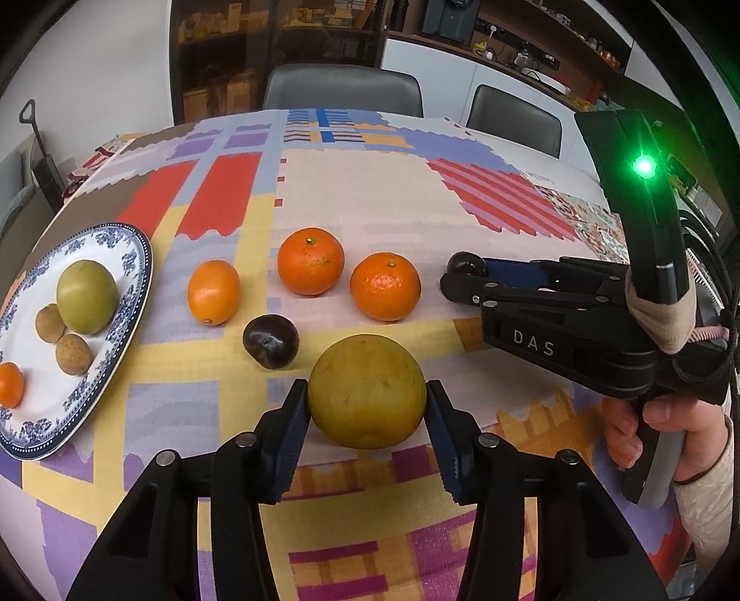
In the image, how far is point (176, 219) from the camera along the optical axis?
20.2cm

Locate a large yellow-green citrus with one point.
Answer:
(366, 392)

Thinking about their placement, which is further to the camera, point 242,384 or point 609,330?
point 242,384

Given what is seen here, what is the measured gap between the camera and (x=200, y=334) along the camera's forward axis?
0.471 ft

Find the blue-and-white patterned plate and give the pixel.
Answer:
(134,296)

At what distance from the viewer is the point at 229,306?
0.140 meters

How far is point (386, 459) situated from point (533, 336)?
85mm

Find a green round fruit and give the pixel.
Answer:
[87, 296]

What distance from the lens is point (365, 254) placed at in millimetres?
201

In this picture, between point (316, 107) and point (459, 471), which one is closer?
point (459, 471)

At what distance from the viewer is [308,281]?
0.509 feet

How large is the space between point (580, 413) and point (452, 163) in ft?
1.162

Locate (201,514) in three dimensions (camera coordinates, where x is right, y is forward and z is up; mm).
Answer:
(-75, 88, -90)

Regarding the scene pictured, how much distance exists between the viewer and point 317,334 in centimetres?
15.6

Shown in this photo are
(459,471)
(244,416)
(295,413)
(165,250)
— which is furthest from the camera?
(165,250)

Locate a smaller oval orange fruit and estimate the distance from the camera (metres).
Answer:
[214,291], 0.133 metres

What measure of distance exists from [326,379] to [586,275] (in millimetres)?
161

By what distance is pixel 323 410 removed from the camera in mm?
96

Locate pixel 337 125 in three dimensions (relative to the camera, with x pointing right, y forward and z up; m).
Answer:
(-0.050, 0.402, 0.320)

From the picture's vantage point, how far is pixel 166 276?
16.4cm

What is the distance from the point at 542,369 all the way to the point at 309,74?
67.6 cm
